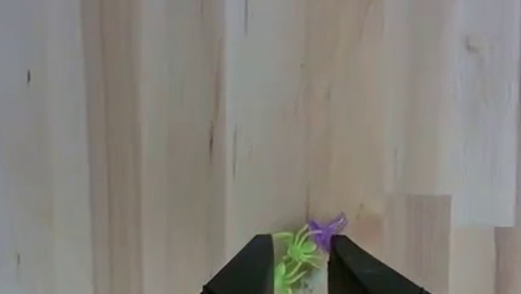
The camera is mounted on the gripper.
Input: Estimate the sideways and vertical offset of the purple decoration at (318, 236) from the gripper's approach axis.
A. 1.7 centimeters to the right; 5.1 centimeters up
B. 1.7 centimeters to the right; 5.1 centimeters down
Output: B.
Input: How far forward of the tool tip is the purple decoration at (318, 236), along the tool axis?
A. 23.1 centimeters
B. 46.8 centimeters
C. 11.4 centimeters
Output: C.
